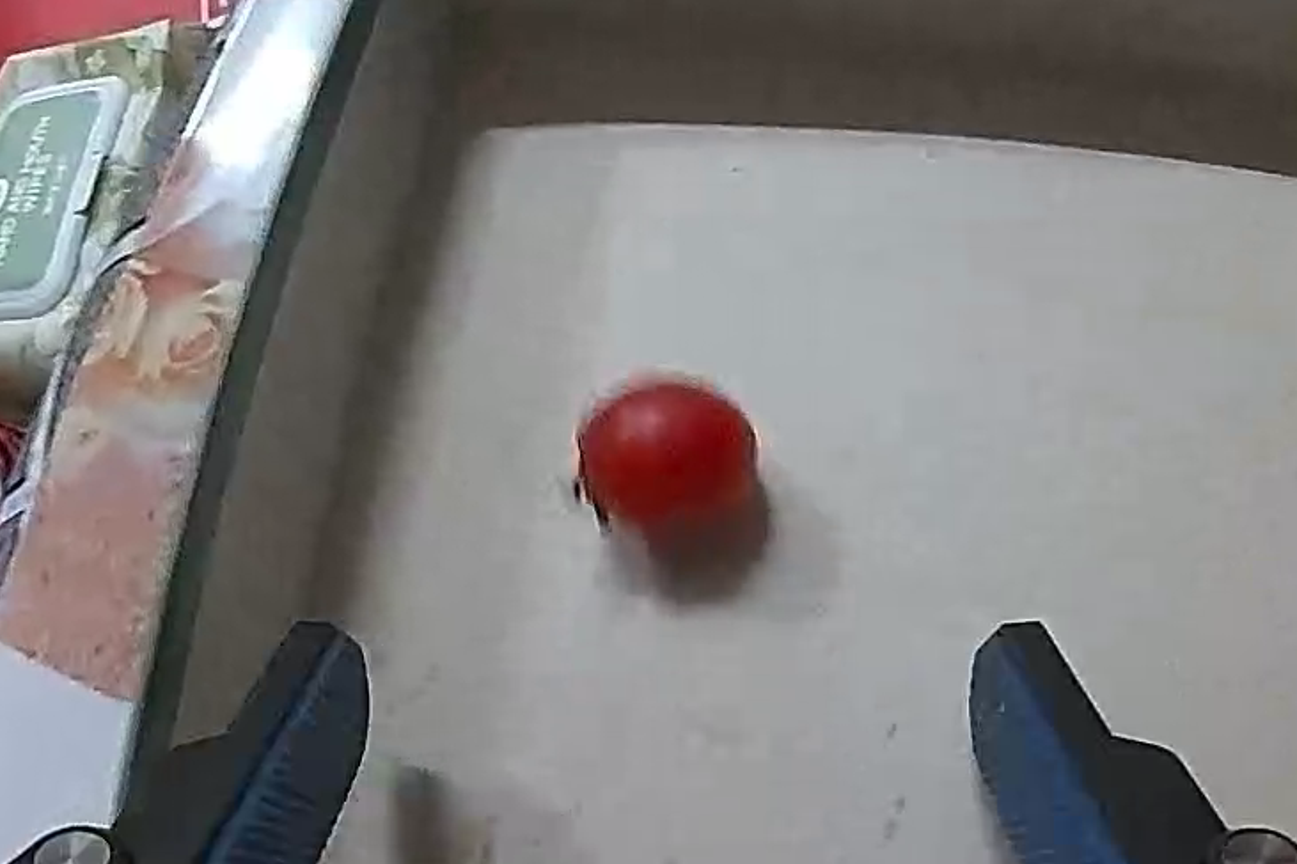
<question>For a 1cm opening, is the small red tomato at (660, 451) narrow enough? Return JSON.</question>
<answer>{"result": false}</answer>
